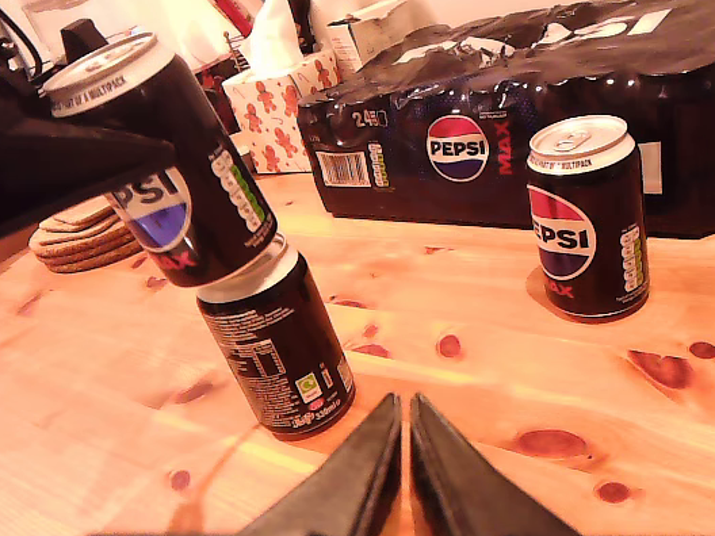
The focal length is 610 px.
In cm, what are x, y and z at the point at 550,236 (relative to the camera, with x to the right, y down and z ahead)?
(11.6, -1.9, 36.4)

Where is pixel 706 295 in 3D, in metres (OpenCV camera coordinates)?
(0.217, 0.017, 0.370)

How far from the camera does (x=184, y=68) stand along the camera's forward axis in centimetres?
28.1

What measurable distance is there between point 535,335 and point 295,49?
52.9 centimetres

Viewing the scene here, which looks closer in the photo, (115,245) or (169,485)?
(169,485)

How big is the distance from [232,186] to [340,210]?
343 mm

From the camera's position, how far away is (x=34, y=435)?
46.9 centimetres

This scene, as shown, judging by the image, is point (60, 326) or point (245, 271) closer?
point (245, 271)

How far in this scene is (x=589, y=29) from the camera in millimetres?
529

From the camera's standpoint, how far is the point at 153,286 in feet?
2.091

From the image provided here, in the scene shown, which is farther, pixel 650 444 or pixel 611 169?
pixel 611 169

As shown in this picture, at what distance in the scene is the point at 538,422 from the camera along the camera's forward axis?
32.5 centimetres

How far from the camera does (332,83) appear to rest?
0.782 metres

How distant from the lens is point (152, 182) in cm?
27.5

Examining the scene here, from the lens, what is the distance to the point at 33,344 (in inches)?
23.77

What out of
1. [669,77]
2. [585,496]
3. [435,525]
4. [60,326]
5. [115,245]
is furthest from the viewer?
[115,245]

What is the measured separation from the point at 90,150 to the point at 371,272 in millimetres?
295

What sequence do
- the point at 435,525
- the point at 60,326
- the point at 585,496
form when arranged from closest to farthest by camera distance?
the point at 435,525 < the point at 585,496 < the point at 60,326

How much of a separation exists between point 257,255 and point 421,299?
182 mm

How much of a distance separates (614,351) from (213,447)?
25.5cm

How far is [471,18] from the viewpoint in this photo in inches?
29.28

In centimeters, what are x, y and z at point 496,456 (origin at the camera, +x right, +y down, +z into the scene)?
(7.2, 9.9, 31.4)

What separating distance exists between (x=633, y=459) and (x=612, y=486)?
0.062ft
